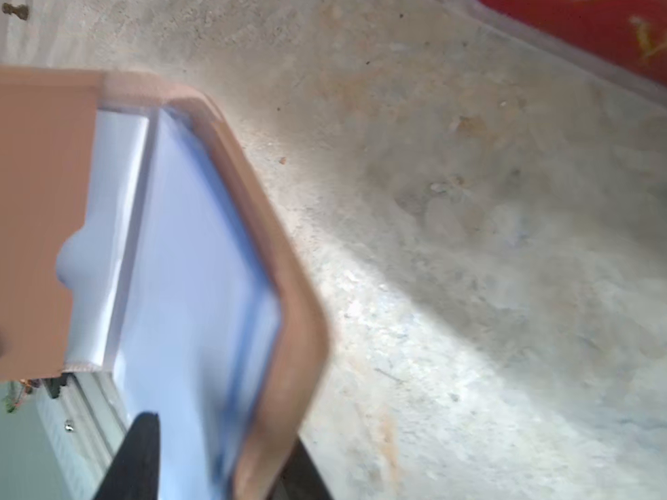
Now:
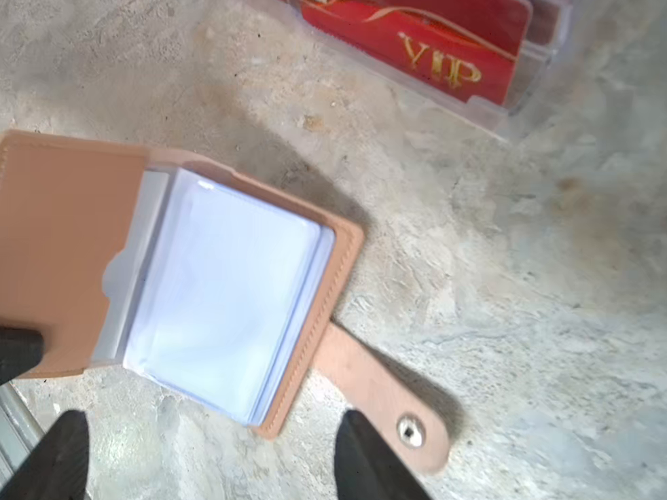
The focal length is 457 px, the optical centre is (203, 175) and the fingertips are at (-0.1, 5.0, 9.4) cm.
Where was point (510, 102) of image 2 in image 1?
out of view
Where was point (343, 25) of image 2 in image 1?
[533, 5]
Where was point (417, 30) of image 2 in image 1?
out of view
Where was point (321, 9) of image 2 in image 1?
out of view
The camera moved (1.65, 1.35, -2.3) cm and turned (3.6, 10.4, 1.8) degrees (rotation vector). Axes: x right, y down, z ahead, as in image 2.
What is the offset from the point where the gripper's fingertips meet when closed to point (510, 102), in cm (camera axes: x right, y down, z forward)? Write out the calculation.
Match in image 1: out of view, so can't triangulate
Estimated depth ≈ 14.4 cm
Right of the camera = (x - centre x) · depth / focal length = (510 - 203) · 14.4 / 457 = 9.7 cm
Down from the camera = (y - centre y) · depth / focal length = (102 - 175) · 14.4 / 457 = -2.3 cm
Offset = (right, down, depth) - fingertips = (9.7, -2.3, 14.4) - (-0.1, 5.0, 9.4) = (9.8, -7.3, 5.0) cm
Would the fingertips close on that exact spot? no
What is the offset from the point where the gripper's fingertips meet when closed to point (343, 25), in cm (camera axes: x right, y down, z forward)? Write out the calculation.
Match in image 1: (533, 5)
Lens distortion: small
Without the rotation = (533, 5) rotated by (-3.6, -10.4, -1.8) degrees = (411, 44)
Parallax in x = 411 - 343 = 68 px
Pixels from centre = 411 - 203 = 208 px
Depth = (focal length · move right - pixels from centre · move ahead) / parallax = (457 · 1.65 - 208 · (-2.3)) / 68 = (754.05 - (-478.4)) / 68 = 1232.45 / 68 = 18.1 cm
Right of the camera ≈ 5.5 cm
Down from the camera ≈ -5.6 cm
Offset = (right, down, depth) - fingertips = (5.5, -5.6, 18.1) - (-0.1, 5.0, 9.4) = (5.6, -10.6, 8.7) cm
Would the fingertips close on that exact spot? no
